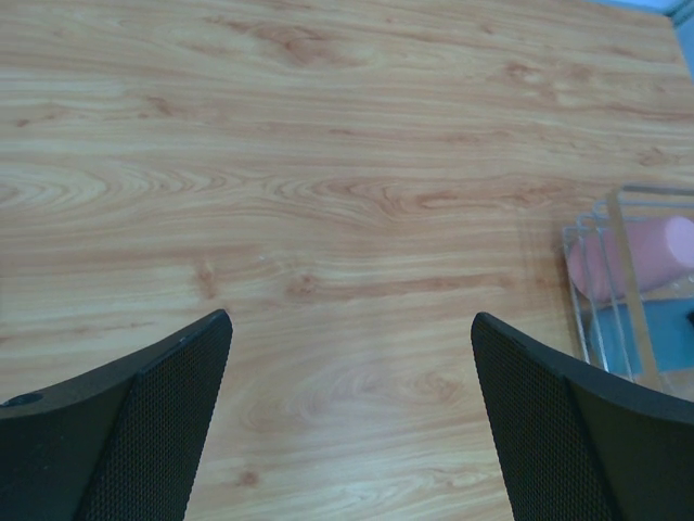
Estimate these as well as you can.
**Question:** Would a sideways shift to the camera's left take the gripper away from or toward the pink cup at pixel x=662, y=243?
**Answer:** away from

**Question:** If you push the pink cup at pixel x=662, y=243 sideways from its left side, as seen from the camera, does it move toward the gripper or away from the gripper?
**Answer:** away from the gripper

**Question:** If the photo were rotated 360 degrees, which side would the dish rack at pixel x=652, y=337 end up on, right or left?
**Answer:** right

